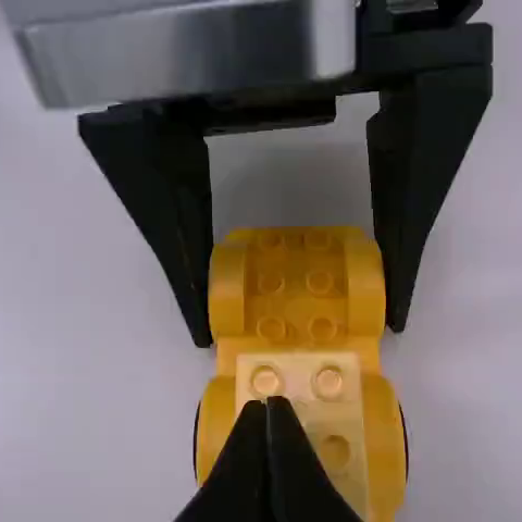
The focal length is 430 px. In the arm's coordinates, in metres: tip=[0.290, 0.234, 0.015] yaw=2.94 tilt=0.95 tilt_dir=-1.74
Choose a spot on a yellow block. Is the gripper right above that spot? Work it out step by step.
Yellow block: pixel (297, 294)
Where the gripper would land: (277, 447)
Gap right in the picture ≈ 0.008 m
Gap up in the picture ≈ 0.045 m
Picture right, in the arm's axes = (cos(yaw), sin(yaw)) = (cos(2.94), sin(2.94)) = (-0.980, 0.200)
Picture up, in the arm's axes = (-sin(yaw), cos(yaw)) = (-0.200, -0.980)
Move = gap right × picture right + gap up × picture up = 0.008 × (-0.980, 0.200) + 0.045 × (-0.200, -0.980) = (-0.017, -0.043) m
New position = tip + move = (0.290, 0.234) + (-0.017, -0.043) = (0.273, 0.191) m
Distance to move = √((-0.017)² + (-0.043)²) = 0.046 m
Lined up (within 0.02 m)? 0.046 ≥ 0.02, so no
